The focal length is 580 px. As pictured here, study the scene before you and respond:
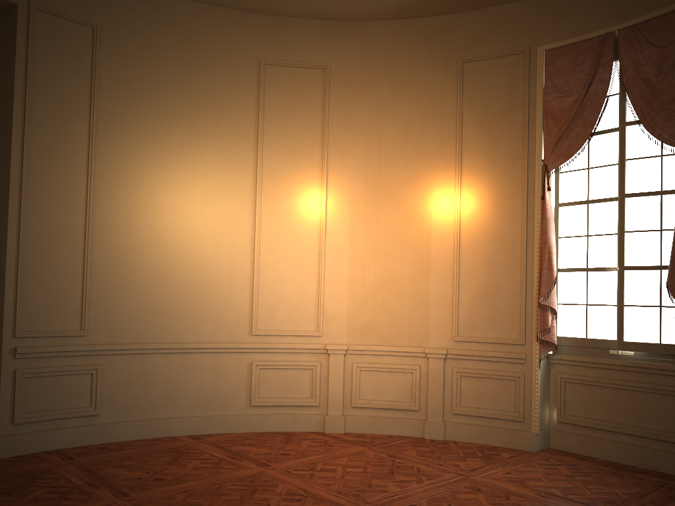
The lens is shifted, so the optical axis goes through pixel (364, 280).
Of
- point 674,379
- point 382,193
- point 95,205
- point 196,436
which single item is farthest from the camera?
point 382,193

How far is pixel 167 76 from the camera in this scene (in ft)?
18.5

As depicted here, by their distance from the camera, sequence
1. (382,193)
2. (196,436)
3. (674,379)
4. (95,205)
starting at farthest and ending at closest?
(382,193) > (196,436) > (95,205) > (674,379)

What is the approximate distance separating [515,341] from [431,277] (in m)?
1.03

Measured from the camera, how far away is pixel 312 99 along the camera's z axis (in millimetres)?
6057

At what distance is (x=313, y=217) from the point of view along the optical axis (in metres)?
6.02

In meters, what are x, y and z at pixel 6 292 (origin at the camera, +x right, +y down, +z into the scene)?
(-2.92, 0.10, 4.76)

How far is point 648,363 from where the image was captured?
16.0ft

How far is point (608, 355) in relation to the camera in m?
5.14

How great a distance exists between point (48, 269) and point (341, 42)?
3598mm

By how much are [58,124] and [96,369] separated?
217 cm

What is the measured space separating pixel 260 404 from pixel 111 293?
178cm

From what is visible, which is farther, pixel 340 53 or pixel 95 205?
pixel 340 53

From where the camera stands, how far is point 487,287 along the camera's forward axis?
5.65 meters

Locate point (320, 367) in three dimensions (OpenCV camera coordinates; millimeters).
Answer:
(-452, 888, 5944)

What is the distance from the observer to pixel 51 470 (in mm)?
4417

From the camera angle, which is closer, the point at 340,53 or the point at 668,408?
the point at 668,408

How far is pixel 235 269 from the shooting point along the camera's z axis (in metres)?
5.86

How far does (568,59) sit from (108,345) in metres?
4.89

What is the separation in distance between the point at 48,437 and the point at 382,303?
3.23 m

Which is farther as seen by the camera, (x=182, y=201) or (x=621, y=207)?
(x=182, y=201)

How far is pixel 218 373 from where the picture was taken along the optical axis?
579 centimetres

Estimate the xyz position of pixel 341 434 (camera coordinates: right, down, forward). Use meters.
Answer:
(-0.23, 1.54, 5.84)
